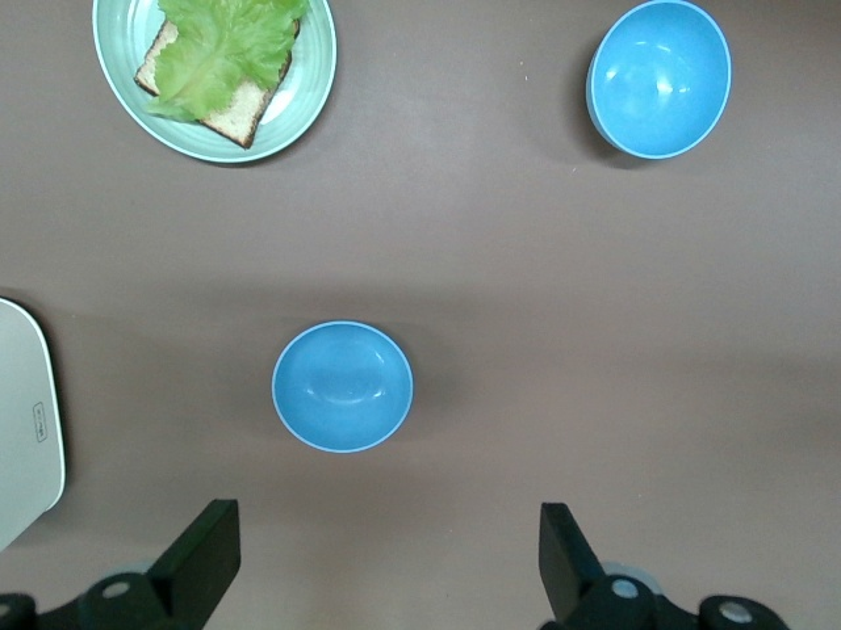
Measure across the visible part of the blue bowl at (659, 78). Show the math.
True size ≈ 13.0 cm
Edges: (601, 43), (720, 115)
Size in the image = √((720 − 601)² + (115 − 43)²) = 139 px
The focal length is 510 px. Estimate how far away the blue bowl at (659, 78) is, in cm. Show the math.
Distance = focal length × true size ÷ size in the image = 510 × 13.0 ÷ 139 = 47.7 cm
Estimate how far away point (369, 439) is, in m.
0.521
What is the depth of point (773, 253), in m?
0.558
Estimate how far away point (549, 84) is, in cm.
49.2
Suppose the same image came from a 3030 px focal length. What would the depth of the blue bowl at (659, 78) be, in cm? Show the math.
Distance = focal length × true size ÷ size in the image = 3030 × 13.0 ÷ 139 = 283.4 cm
